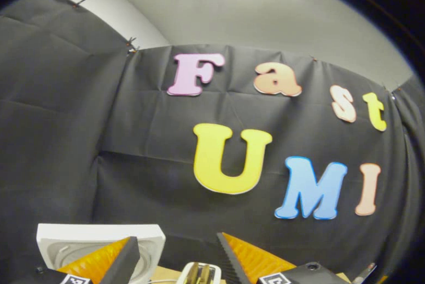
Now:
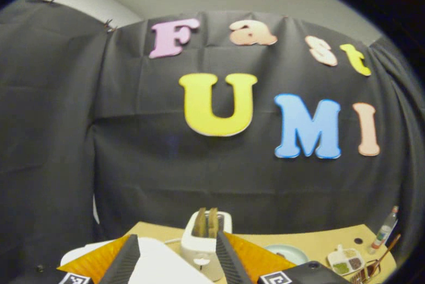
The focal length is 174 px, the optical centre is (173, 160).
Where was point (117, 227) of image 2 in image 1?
hidden
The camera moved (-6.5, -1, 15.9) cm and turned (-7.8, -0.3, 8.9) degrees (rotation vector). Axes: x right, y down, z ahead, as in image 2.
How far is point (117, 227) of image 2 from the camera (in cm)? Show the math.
Same point in image 1: hidden, so can't triangulate
Depth ≈ 80.0 cm
